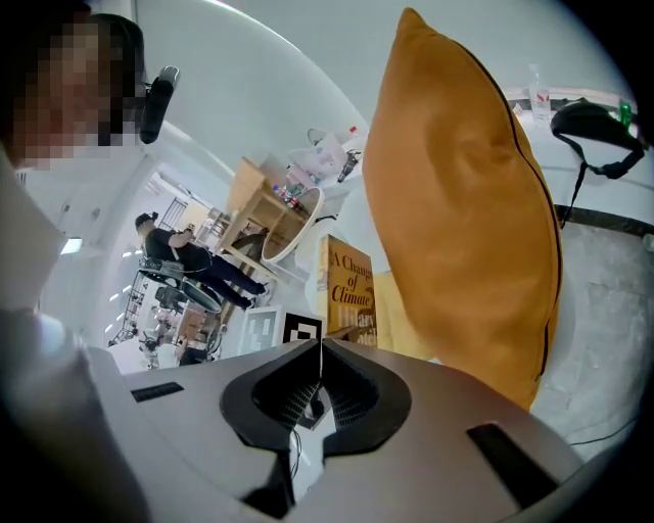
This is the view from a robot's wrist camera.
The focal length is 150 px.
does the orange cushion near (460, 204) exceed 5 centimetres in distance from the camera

yes

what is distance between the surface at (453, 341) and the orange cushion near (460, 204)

~18.7 centimetres

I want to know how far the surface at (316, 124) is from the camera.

~81.1 centimetres

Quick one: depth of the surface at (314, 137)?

~91.9 centimetres

